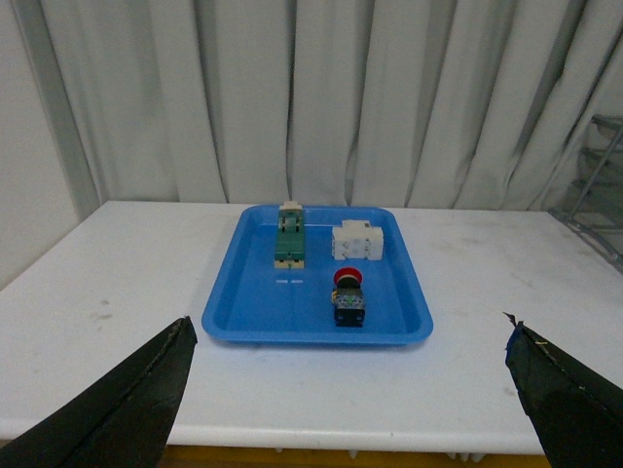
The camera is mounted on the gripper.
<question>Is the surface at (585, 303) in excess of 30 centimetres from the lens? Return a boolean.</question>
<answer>True</answer>
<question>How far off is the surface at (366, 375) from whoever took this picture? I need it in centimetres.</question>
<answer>Roughly 41.5 centimetres from the viewpoint.</answer>
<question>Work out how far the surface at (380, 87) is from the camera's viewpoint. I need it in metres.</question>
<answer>Maybe 0.623 metres.</answer>
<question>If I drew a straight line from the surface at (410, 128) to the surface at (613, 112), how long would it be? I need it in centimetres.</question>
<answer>Somewhere around 34.5 centimetres.</answer>
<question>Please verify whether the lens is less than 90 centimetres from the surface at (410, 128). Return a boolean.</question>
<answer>True</answer>
